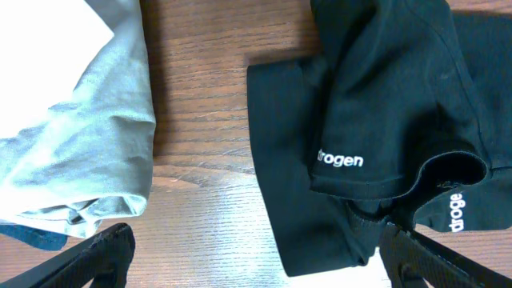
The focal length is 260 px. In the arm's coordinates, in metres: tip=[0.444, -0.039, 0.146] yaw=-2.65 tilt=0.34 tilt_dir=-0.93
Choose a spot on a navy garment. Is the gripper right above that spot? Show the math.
Navy garment: pixel (45, 240)
Where the gripper would land: (265, 161)
Offset right in the picture: about -0.212 m
Offset up in the picture: about -0.079 m
Picture right, in the arm's axes = (cos(yaw), sin(yaw)) = (cos(-2.65), sin(-2.65)) = (-0.882, -0.472)
Picture up, in the arm's axes = (-sin(yaw), cos(yaw)) = (0.472, -0.882)
Move = offset right * picture right + offset up * picture up = -0.212 * (-0.882, -0.472) + (-0.079) * (0.472, -0.882) = (0.150, 0.170) m
Target = tip + move = (0.444, -0.039) + (0.150, 0.170) = (0.594, 0.131) m
Length of the move = sqrt(0.150^2 + 0.170^2) = 0.227 m
Lined up (within 0.02 m)? 0.227 >= 0.02, so no
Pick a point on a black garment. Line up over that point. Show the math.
Black garment: pixel (385, 103)
Where the gripper would land: (265, 161)
Offset right in the picture: about 0.087 m
Offset up in the picture: about 0.053 m
Picture right, in the arm's axes = (cos(yaw), sin(yaw)) = (cos(-2.65), sin(-2.65)) = (-0.882, -0.472)
Picture up, in the arm's axes = (-sin(yaw), cos(yaw)) = (0.472, -0.882)
Move = offset right * picture right + offset up * picture up = 0.087 * (-0.882, -0.472) + 0.053 * (0.472, -0.882) = (-0.052, -0.088) m
Target = tip + move = (0.444, -0.039) + (-0.052, -0.088) = (0.392, -0.127) m
Length of the move = sqrt((-0.052)^2 + (-0.088)^2) = 0.102 m
Lined up before moving (within 0.02 m)? 0.102 >= 0.02, so no
